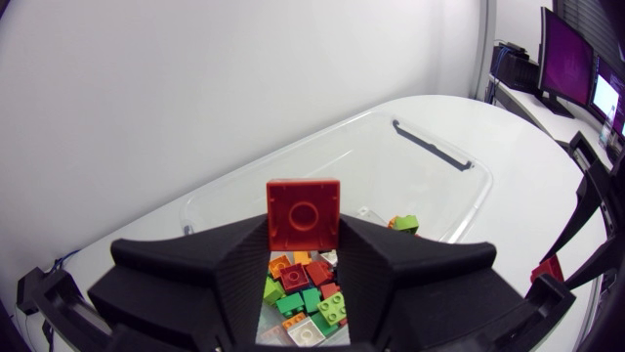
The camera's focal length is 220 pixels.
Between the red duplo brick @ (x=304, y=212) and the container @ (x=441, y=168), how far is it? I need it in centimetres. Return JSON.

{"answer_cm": 21.6}

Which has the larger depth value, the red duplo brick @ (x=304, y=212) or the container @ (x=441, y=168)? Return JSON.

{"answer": "container"}

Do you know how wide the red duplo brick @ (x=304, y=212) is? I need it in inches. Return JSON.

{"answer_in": 1.2}

